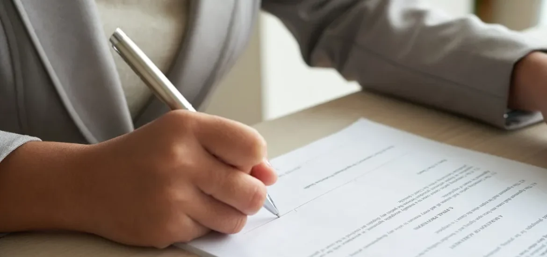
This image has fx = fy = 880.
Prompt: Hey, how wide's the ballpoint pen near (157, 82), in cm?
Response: 1.0

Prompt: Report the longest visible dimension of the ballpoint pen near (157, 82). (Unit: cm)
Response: 13.0

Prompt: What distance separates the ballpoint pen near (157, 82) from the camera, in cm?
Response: 47.0

